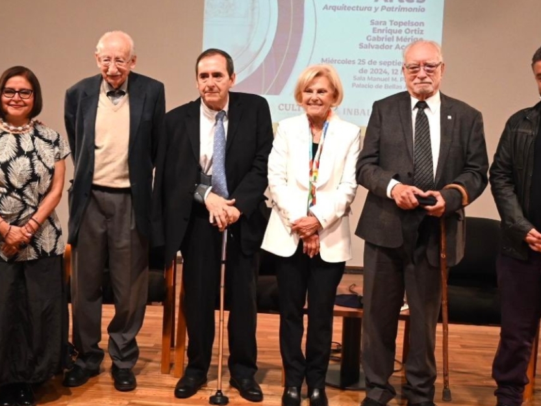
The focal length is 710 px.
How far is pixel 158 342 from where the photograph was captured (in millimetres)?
4371

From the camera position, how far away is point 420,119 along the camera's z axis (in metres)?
3.17

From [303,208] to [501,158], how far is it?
36.4 inches

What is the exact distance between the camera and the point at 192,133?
3336mm

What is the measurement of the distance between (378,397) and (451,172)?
1.08m

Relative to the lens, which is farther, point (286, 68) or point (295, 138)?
point (286, 68)

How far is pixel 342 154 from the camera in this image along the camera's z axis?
325 centimetres

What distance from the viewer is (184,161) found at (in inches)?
131

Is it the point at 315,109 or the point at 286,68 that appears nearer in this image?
the point at 315,109

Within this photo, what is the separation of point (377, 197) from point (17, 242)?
161 centimetres

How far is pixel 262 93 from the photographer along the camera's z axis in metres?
6.27

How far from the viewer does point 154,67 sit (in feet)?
21.2

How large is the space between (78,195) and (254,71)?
317 cm

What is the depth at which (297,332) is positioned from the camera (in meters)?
3.30

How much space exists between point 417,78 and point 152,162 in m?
1.35

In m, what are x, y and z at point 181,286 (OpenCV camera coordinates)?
(-0.44, 0.42, 3.49)

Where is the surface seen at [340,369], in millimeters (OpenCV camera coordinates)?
(373, 891, 3794)

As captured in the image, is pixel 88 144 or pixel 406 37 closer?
pixel 88 144

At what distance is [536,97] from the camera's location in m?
6.44

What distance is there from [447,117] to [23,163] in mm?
1880

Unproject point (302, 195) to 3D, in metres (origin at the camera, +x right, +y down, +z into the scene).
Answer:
(0.14, -0.03, 3.24)
